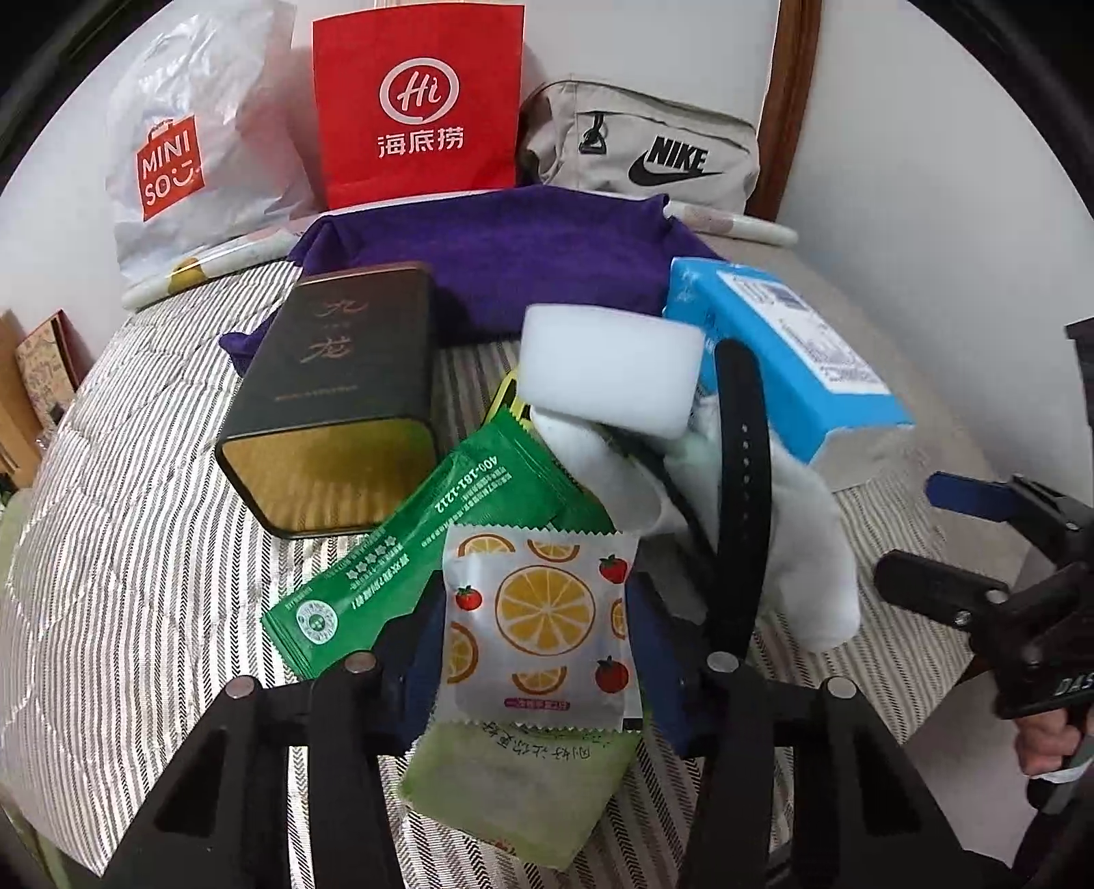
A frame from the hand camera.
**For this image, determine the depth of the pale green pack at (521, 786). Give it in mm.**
About 92 millimeters.

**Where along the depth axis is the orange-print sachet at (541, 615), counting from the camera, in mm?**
Estimated at 109 millimeters.

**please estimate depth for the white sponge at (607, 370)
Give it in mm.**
Roughly 107 millimeters from the viewpoint.

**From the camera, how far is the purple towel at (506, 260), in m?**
Looks like 0.317 meters.

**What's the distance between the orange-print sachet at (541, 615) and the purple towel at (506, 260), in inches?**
I get 11.9 inches.

